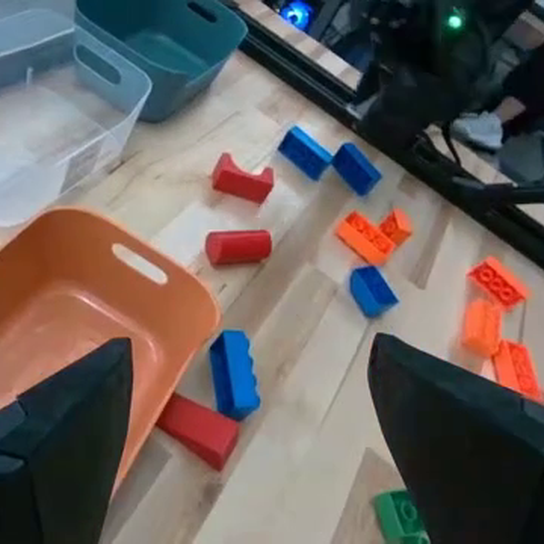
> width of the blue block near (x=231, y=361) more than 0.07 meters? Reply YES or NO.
NO
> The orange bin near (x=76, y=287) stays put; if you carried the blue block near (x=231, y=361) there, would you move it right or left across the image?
left
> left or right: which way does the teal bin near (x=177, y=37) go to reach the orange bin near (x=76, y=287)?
left
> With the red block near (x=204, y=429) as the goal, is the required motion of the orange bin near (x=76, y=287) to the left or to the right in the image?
right
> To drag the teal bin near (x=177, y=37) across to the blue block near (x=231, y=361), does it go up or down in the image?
down
